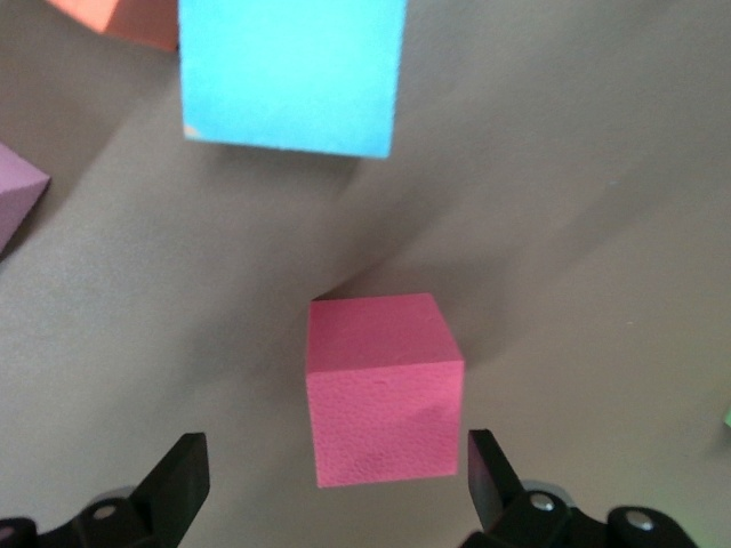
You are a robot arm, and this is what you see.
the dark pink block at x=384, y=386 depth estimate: 17 centimeters
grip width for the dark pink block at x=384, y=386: 6 centimeters
